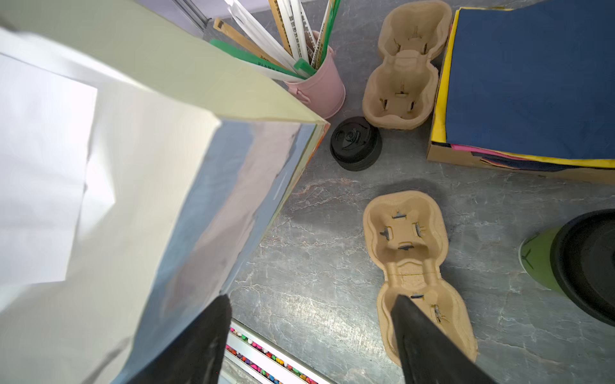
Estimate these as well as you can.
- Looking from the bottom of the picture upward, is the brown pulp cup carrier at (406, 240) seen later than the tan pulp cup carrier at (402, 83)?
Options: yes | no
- no
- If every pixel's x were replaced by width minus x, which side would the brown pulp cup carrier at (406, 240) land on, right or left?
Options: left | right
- left
